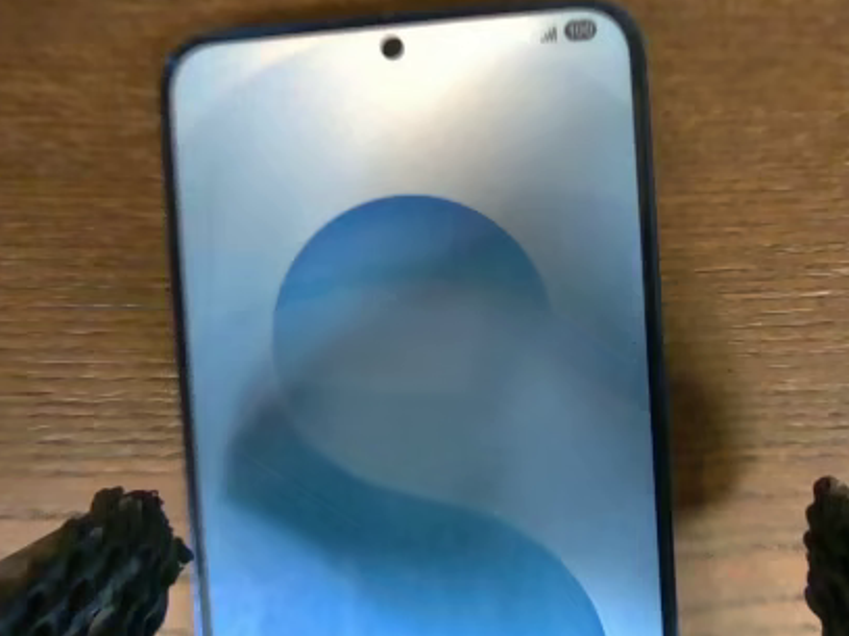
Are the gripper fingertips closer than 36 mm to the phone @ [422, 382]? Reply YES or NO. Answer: YES
